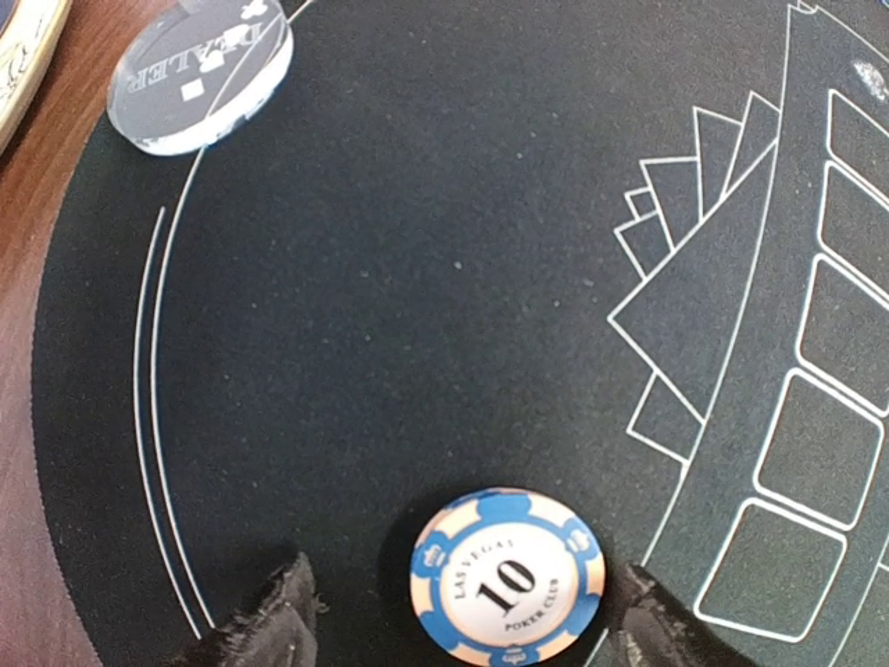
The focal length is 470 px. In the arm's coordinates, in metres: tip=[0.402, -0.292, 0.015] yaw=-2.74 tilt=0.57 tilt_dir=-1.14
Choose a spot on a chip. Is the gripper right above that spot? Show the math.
Chip: pixel (507, 566)
Going straight down, the gripper lands at: (461, 590)
Gap right in the picture: about 0.009 m
Gap up in the picture: about 0.008 m
Picture right, in the arm's axes = (cos(yaw), sin(yaw)) = (cos(-2.74), sin(-2.74)) = (-0.920, -0.391)
Picture up, in the arm's axes = (-sin(yaw), cos(yaw)) = (0.391, -0.920)
Move = gap right * picture right + gap up * picture up = 0.009 * (-0.920, -0.391) + 0.008 * (0.391, -0.920) = (-0.005, -0.011) m
Target = tip + move = (0.402, -0.292) + (-0.005, -0.011) = (0.397, -0.303) m
Distance to move = sqrt((-0.005)^2 + (-0.011)^2) = 0.012 m
Lined up (within 0.02 m)? 0.012 < 0.02, so yes
